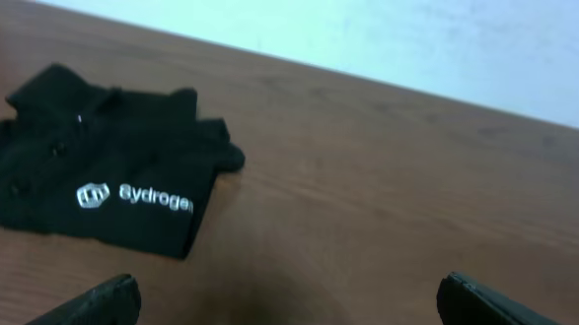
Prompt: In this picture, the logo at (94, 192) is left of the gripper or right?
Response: Left.

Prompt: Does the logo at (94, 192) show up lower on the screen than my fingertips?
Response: No.

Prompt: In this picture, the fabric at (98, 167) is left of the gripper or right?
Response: Left.

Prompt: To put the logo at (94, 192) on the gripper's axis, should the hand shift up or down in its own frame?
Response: Down.

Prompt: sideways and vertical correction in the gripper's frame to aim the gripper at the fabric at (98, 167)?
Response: 16 cm to the left, 4 cm down.

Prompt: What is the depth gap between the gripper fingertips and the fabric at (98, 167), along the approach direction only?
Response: 18 cm.

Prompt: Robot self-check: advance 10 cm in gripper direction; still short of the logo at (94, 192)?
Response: Yes.

